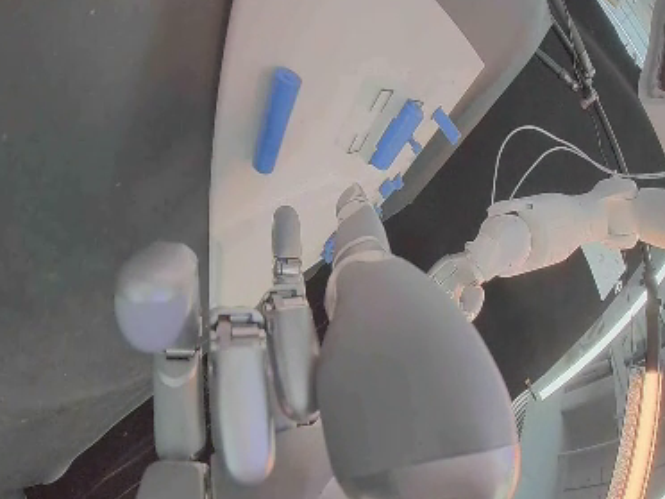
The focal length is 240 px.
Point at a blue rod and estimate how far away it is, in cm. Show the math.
Pixel: (279, 120)
Edges: (262, 171), (288, 69)
Size in the image = sqrt((288 - 262)^2 + (171 - 69)^2) = 105 px
Real size ≈ 4.8 cm
Distance = focal length * real size / size in the image = 240 * 4.8 / 105 = 11.0 cm
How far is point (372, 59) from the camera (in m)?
0.137
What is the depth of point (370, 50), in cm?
12.9
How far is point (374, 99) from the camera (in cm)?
15.7
